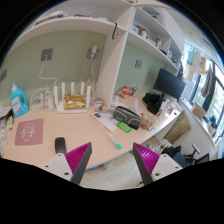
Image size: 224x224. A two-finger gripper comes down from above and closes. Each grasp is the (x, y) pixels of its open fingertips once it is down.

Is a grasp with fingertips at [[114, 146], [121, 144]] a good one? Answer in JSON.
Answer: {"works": true}

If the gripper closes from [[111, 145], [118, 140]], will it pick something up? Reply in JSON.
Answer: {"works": true}

